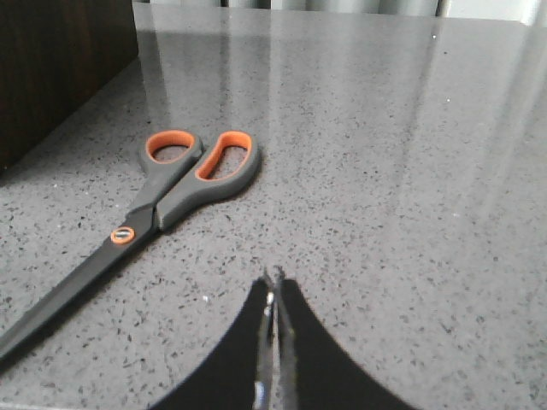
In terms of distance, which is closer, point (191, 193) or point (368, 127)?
point (191, 193)

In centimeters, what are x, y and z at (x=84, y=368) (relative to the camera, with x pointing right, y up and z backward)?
(-6.9, -6.2, -15.2)

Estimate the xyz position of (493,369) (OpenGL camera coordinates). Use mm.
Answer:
(80, -64, -156)

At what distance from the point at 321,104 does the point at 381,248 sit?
17.9 centimetres

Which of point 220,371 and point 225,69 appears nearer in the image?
point 220,371

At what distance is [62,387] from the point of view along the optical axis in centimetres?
14.6

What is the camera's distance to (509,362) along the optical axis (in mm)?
159

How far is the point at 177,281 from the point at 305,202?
0.09m

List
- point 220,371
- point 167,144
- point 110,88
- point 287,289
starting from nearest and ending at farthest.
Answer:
point 220,371
point 287,289
point 167,144
point 110,88

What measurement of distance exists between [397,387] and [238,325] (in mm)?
89

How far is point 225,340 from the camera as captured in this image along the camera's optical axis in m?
0.08

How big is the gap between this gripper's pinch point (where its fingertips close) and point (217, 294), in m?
0.07

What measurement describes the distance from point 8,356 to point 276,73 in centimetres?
33.0

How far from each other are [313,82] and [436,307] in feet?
0.88

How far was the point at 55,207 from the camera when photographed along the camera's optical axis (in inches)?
8.90

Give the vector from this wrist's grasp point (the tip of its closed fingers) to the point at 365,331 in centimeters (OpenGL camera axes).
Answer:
(3.5, -2.2, -5.0)

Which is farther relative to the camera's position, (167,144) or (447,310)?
(167,144)

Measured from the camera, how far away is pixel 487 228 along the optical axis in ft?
0.73

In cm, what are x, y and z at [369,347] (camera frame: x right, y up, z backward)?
(3.6, -5.8, -16.2)

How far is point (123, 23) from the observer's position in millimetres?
392

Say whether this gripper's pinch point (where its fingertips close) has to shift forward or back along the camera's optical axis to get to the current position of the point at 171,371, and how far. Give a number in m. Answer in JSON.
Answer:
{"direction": "forward", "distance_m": 0.034}

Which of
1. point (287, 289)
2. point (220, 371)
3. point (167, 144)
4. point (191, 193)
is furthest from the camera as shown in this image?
point (167, 144)

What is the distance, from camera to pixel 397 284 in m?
0.19

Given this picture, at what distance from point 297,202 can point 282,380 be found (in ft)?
0.48

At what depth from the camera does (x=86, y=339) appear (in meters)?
0.16

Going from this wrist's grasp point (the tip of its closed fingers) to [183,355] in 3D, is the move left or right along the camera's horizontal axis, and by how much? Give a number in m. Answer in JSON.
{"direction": "left", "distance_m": 0.035}

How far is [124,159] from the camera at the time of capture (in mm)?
270
